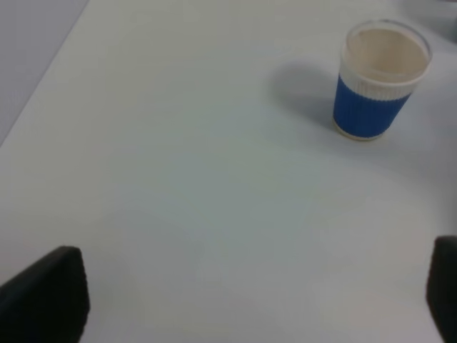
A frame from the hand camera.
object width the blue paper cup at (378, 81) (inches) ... 2.7
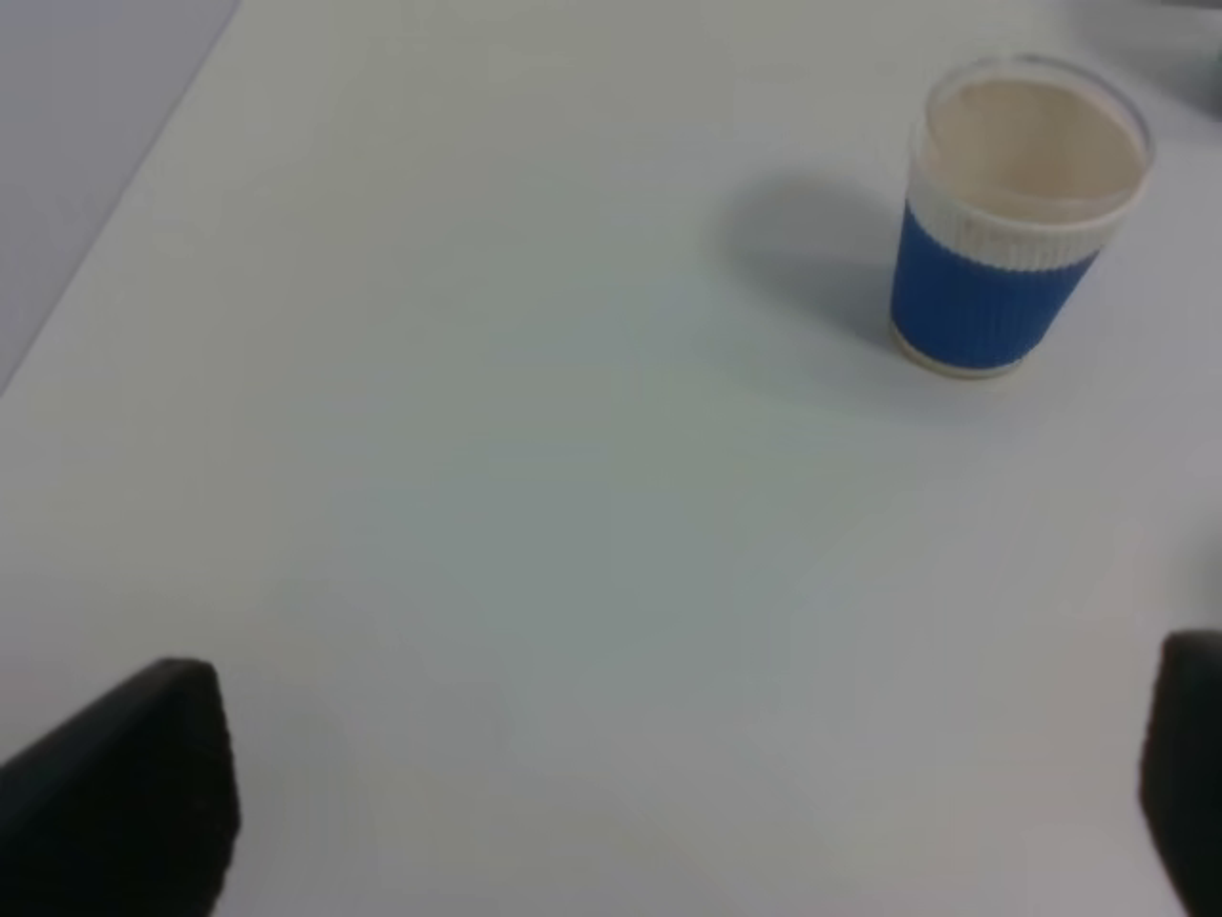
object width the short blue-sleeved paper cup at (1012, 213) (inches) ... 2.4
